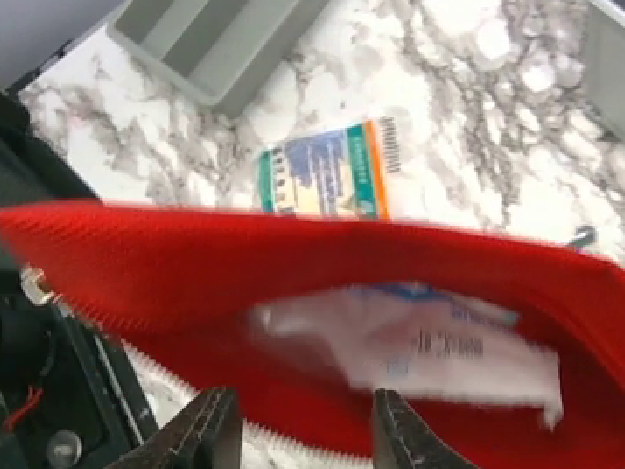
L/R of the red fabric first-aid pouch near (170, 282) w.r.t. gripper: Left
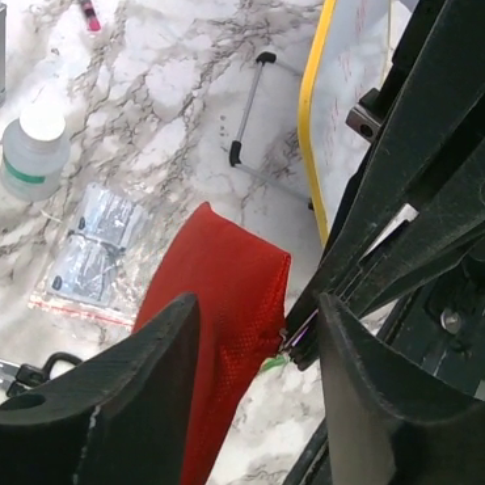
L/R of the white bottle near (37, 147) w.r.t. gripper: Left
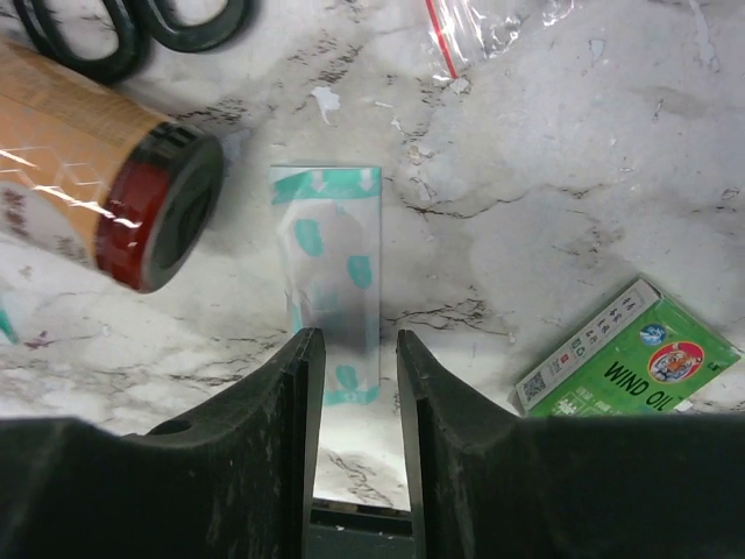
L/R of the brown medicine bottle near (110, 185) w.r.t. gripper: Left
